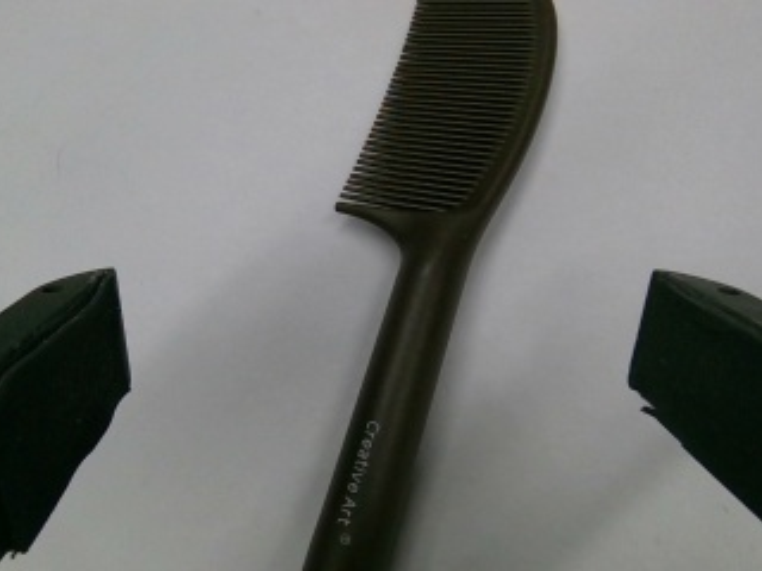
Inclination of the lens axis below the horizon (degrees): 70
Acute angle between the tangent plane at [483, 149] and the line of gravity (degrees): 85
